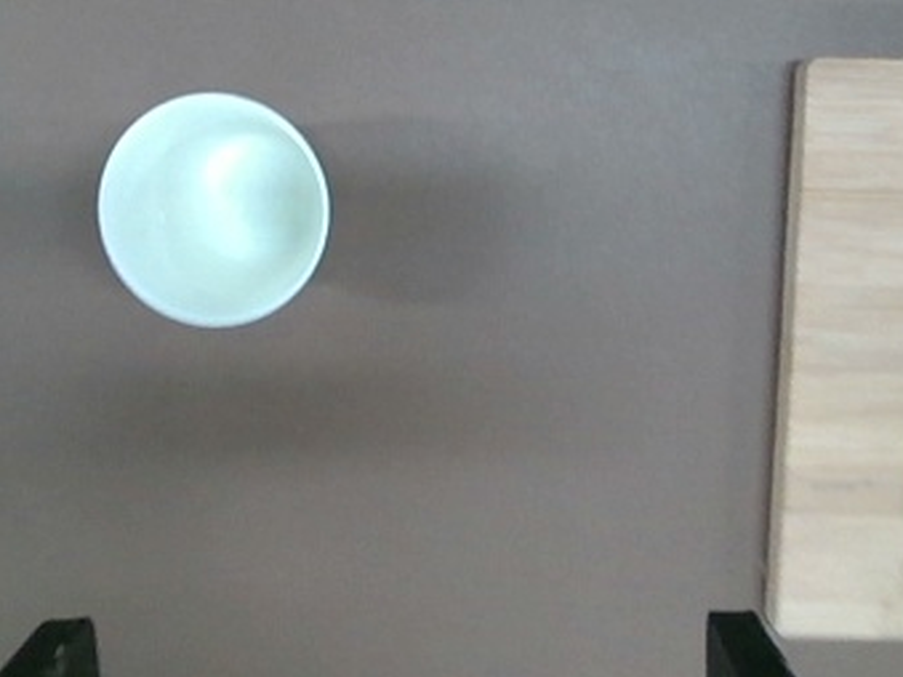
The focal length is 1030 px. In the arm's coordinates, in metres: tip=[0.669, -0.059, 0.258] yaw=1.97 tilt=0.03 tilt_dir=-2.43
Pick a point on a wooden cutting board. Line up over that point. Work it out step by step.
Wooden cutting board: at (888, 494)
Spot straight below the gripper: (443, 346)
Offset right in the image ≈ 0.182 m
Offset up in the image ≈ -0.060 m
Image right, in the arm's axes = (cos(yaw), sin(yaw)) = (cos(1.97), sin(1.97)) = (-0.389, 0.921)
Image up, in the arm's axes = (-sin(yaw), cos(yaw)) = (-0.921, -0.389)
Move = offset right × image right + offset up × image up = 0.182 × (-0.389, 0.921) + (-0.060) × (-0.921, -0.389) = (-0.016, 0.191) m
Target = tip + move = (0.669, -0.059) + (-0.016, 0.191) = (0.653, 0.132) m
Distance to move = √((-0.016)² + 0.191²) = 0.192 m
Lined up before moving (within 0.02 m)? 0.192 ≥ 0.02, so no
